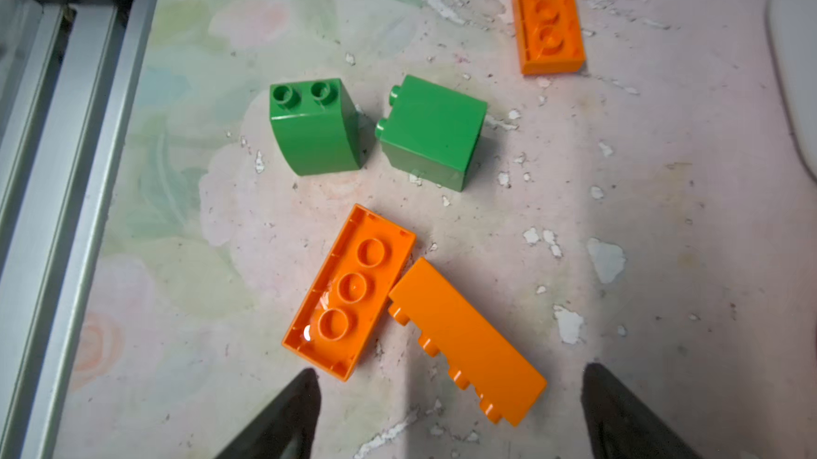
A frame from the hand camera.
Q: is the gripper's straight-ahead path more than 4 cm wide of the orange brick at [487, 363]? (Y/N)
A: N
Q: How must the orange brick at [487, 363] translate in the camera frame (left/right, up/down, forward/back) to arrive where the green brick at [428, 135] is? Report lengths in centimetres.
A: left 2.2, up 8.1, forward 1.8
